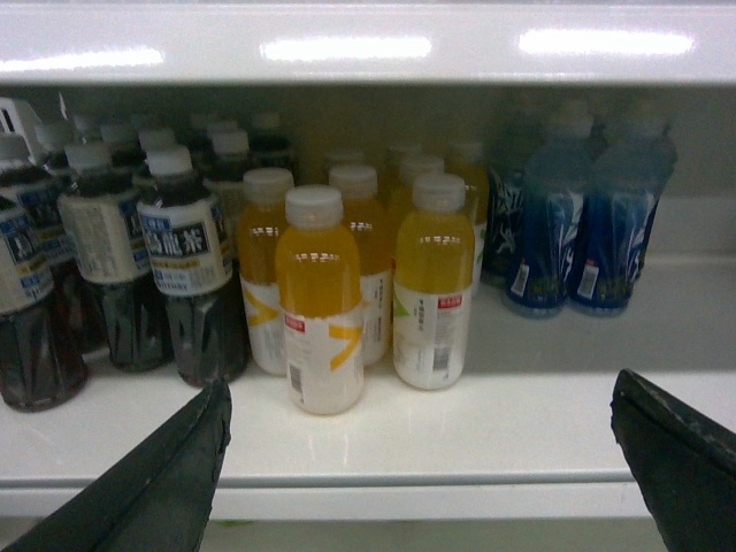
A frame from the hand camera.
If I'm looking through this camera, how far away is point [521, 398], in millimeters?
The camera is 408 mm from point [521, 398].

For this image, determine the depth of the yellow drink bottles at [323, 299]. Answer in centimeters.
Close to 32.7 cm.

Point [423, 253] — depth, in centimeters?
It's about 35.2 cm away.

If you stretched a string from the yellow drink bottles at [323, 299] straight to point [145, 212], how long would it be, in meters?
About 0.146 m, straight-line.

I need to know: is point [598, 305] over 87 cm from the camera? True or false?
false

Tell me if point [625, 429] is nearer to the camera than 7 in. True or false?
true

